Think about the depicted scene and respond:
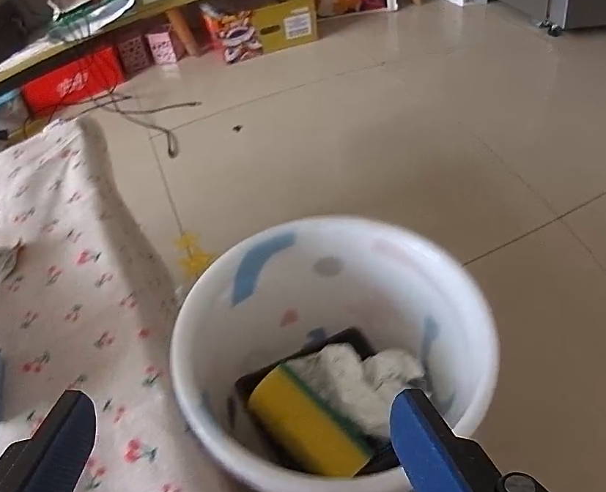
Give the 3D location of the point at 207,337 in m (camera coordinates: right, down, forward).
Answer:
(-0.058, 0.056, 0.271)

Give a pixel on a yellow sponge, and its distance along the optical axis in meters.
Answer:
(308, 428), 0.268 meters

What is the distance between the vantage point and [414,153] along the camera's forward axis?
32.49 inches

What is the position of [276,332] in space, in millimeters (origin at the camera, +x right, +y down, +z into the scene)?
(-20, 68, 355)

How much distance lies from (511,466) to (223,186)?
64.7 cm

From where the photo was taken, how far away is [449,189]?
2.482ft

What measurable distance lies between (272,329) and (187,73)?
97.6 cm

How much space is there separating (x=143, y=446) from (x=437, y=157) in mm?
747

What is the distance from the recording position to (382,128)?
2.899ft

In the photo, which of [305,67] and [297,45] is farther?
[297,45]

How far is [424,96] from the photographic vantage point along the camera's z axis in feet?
3.123

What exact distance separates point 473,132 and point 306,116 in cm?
34.8

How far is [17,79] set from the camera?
1002mm

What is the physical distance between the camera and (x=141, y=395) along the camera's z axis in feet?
0.735

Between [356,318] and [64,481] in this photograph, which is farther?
[356,318]

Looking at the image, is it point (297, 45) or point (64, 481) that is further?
point (297, 45)

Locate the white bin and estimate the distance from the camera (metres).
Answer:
(337, 355), 0.309 metres

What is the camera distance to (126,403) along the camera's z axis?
0.222m

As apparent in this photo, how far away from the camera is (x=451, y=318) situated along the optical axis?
288mm
